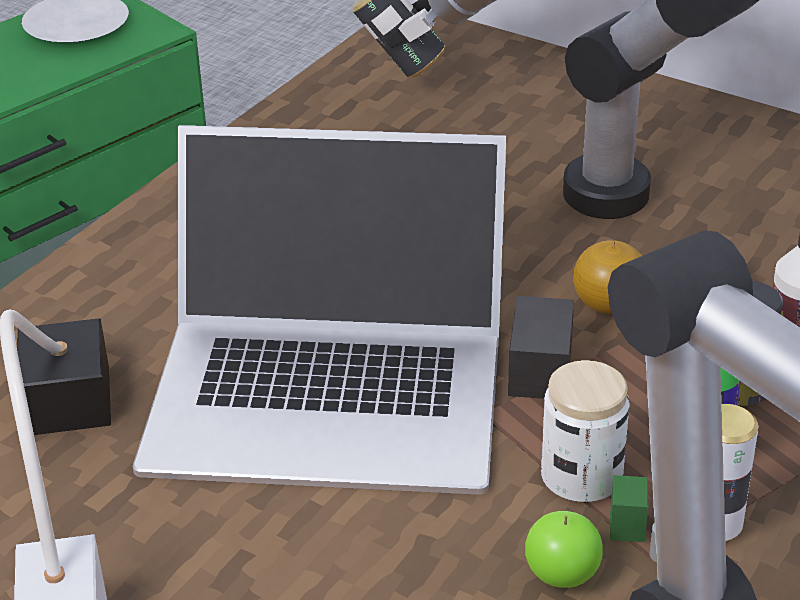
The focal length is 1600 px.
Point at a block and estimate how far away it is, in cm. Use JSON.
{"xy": [629, 508], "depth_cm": 149.1}
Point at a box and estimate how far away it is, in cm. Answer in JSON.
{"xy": [538, 343], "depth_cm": 165.6}
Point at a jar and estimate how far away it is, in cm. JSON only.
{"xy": [584, 430], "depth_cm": 149.7}
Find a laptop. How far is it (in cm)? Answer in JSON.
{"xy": [333, 311], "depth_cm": 176.3}
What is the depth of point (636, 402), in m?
1.676
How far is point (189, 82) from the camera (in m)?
2.720
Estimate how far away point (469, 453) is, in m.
1.604
